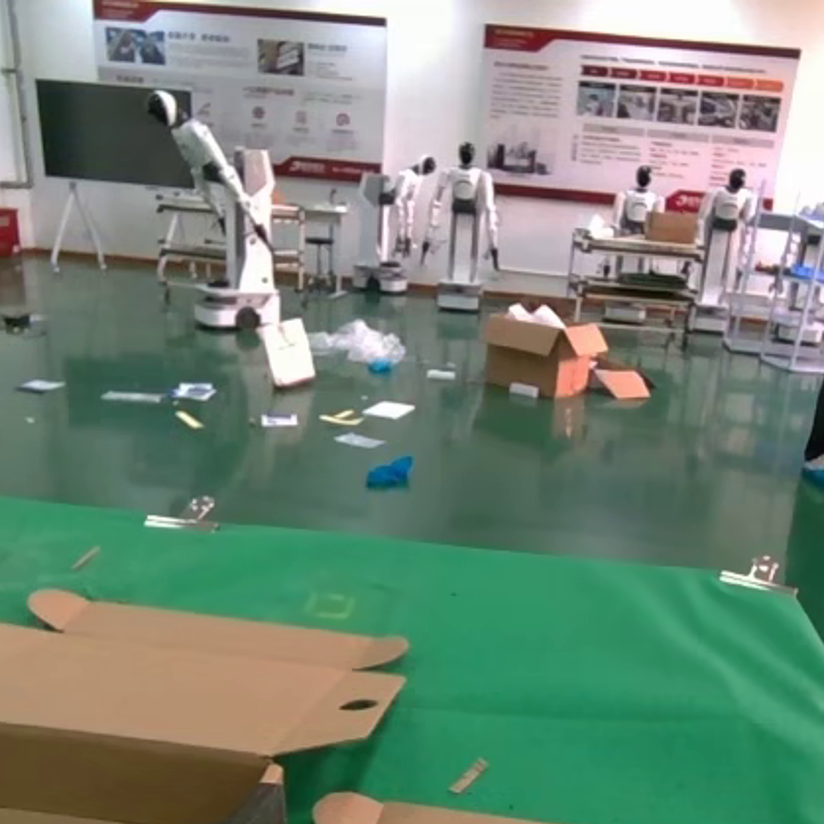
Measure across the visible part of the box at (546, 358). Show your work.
True size ~ 60.3 cm
Endpoints: (487, 352), (591, 363)
Apparent size = sqrt((591 - 487)**2 + (363 - 352)**2) = 105 px
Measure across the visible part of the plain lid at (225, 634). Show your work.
True size ~ 29.3 cm
Endpoints: (30, 607), (397, 659)
Apparent size = sqrt((397 - 30)**2 + (659 - 607)**2) = 371 px
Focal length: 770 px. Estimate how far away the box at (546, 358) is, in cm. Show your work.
Distance from the camera = focal length * true size / apparent size = 770 * 60.3 / 105 = 442.2 cm
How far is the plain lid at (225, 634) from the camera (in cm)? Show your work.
Distance from the camera = focal length * true size / apparent size = 770 * 29.3 / 371 = 60.8 cm
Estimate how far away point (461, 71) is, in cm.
592.8
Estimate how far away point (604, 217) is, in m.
6.17
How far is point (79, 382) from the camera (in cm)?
385.2
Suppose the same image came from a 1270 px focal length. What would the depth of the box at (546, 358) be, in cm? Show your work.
Distance from the camera = focal length * true size / apparent size = 1270 * 60.3 / 105 = 729.3 cm
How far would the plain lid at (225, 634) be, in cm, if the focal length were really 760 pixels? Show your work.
Distance from the camera = focal length * true size / apparent size = 760 * 29.3 / 371 = 60.0 cm
